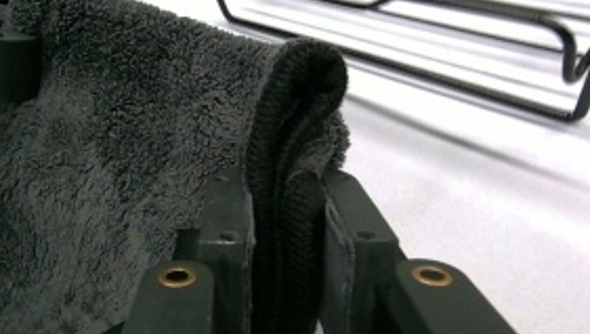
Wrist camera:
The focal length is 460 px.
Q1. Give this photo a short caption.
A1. Gripper pinching a dark grey cloth

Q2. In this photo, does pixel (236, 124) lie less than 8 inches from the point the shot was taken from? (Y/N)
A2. Y.

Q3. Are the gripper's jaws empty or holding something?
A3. Holding something

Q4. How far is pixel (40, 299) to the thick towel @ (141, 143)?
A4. Around 3.1 inches, point to point.

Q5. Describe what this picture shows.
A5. A black gripper pinches the edge of a fluffy dark grey cloth above a white surface, with a black wire rack at the upper right.

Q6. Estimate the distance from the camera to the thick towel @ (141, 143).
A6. 5.7 inches from the camera.

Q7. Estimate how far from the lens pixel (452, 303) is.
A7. It's about 2.6 inches away.

